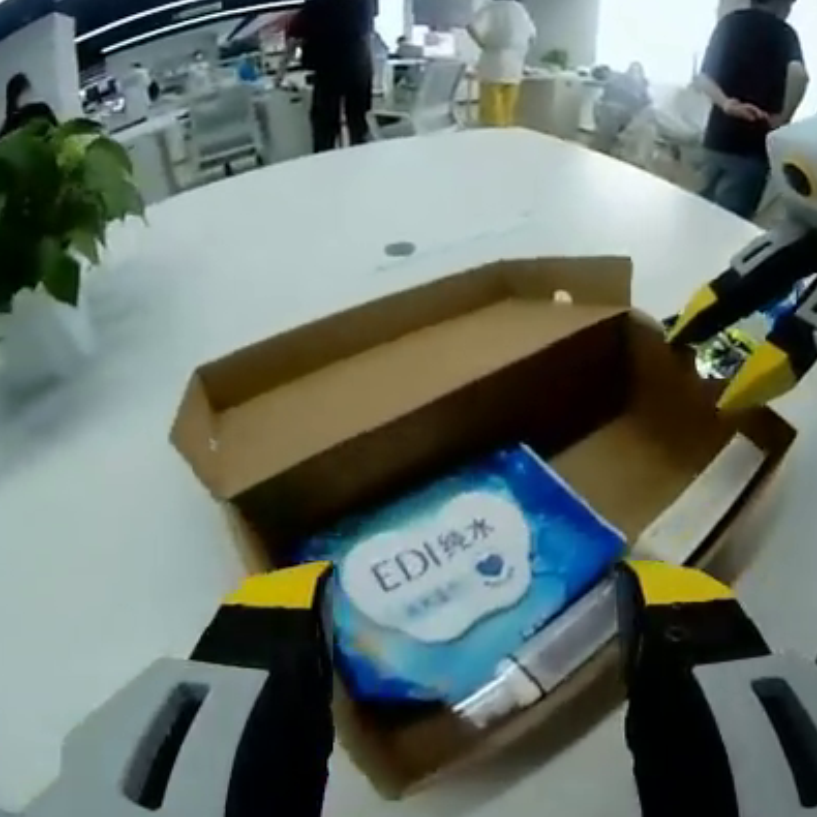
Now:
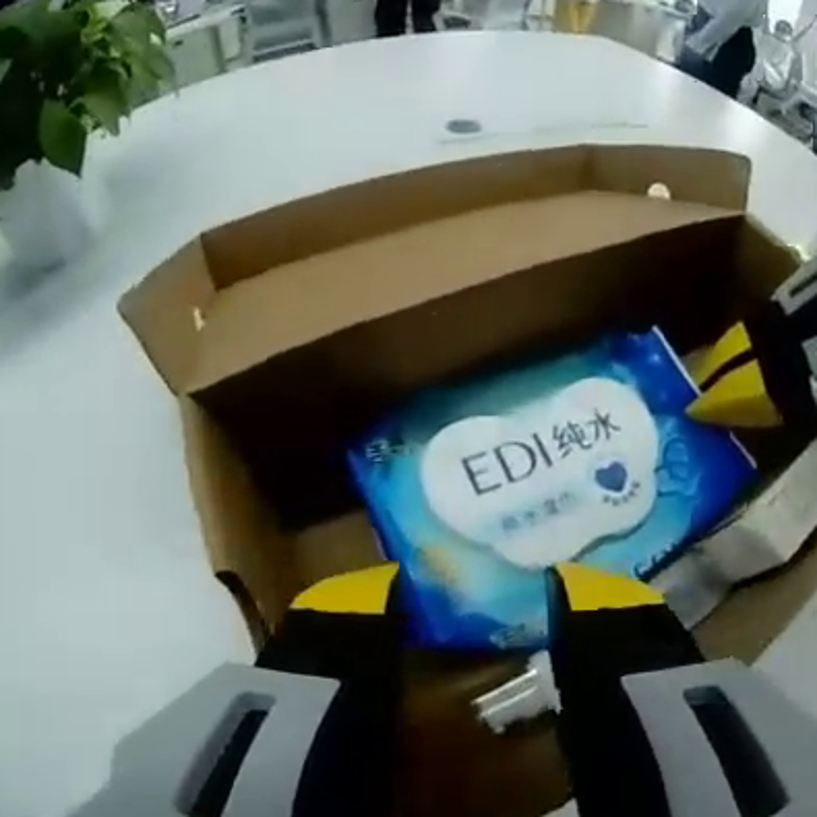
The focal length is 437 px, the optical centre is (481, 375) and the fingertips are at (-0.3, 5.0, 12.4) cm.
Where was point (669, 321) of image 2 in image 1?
[556, 421]
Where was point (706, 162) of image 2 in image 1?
[595, 268]
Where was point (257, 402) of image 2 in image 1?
[261, 511]
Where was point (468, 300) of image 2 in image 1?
[413, 415]
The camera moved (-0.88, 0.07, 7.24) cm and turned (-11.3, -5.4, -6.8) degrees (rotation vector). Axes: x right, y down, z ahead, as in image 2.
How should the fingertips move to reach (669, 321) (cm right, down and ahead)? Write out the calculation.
In image 1: (556, 421)
Lens distortion: too large to triangulate
Depth by eye ≈ 24.2 cm
Right of the camera ≈ 11.2 cm
Down from the camera ≈ -3.2 cm
From the fingertips = (right, down, depth) − fingertips = (11.2, -3.2, 24.2) − (-0.3, 5.0, 12.4) = (11.5, -8.2, 11.8) cm
Between the fingers? no
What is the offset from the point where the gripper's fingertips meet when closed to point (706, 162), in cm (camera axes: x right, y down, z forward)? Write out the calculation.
In image 1: (595, 268)
Lens distortion: too large to triangulate
Depth by eye ≈ 22.6 cm
Right of the camera ≈ 14.2 cm
Down from the camera ≈ -13.4 cm
From the fingertips = (right, down, depth) − fingertips = (14.2, -13.4, 22.6) − (-0.3, 5.0, 12.4) = (14.5, -18.4, 10.2) cm
Between the fingers? no
